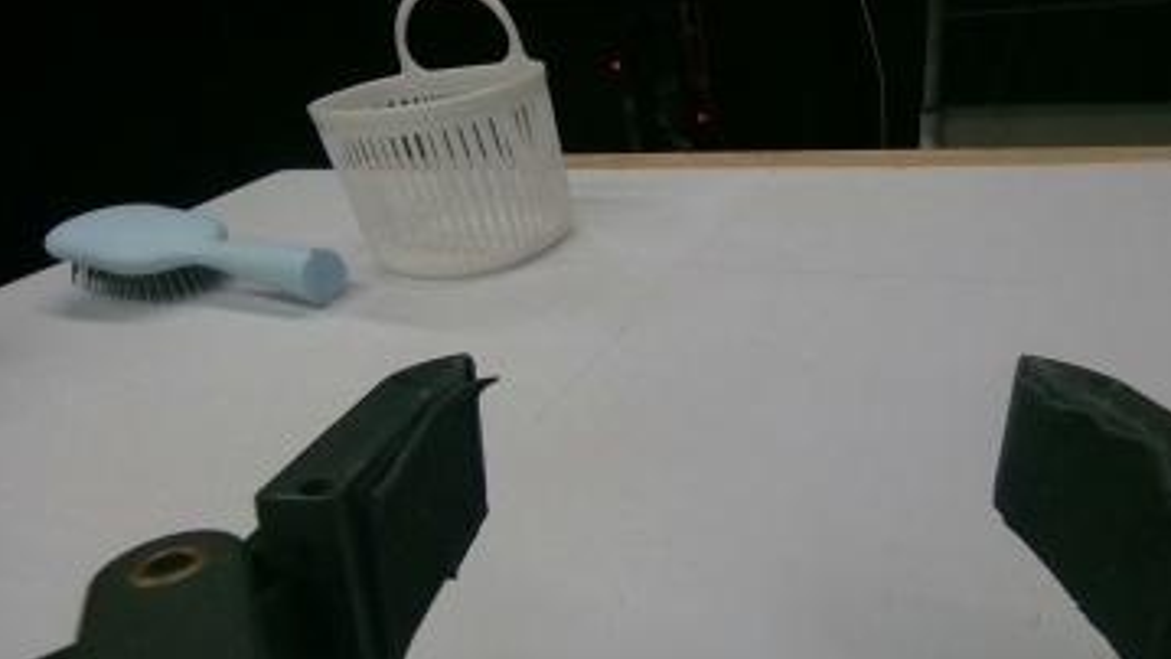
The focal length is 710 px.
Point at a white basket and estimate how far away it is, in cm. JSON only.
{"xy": [441, 141], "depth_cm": 34.7}
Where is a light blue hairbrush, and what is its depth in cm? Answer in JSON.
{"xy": [148, 252], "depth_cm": 41.5}
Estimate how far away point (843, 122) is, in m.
1.726
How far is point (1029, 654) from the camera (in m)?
0.162
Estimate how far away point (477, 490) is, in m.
0.096
